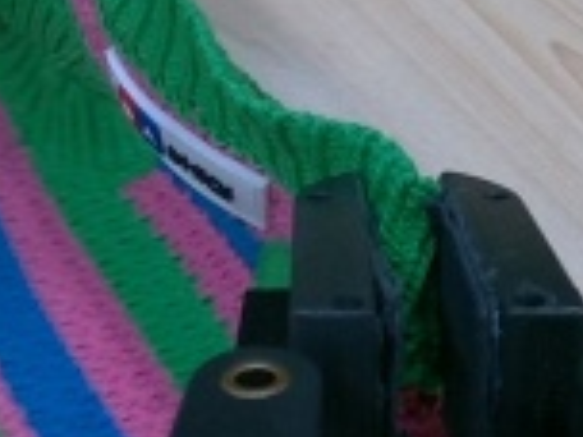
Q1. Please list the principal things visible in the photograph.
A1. Striped knitted fabric, sewn-in tag, gripper jaws, pale surface

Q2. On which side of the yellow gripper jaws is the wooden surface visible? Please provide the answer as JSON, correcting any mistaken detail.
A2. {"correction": "The gripper jaws are black, not yellow.", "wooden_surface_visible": "above and to the right of the jaws"}

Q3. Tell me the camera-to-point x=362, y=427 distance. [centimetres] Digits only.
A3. 7.6

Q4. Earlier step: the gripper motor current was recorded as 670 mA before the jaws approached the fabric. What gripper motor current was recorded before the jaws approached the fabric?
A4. 670 mA

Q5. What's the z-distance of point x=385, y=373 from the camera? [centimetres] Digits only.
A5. 8.2

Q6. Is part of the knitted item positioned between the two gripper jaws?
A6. Yes, it is.

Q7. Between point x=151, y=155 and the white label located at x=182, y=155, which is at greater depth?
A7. point x=151, y=155

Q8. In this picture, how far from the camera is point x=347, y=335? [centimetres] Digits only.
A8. 7.5

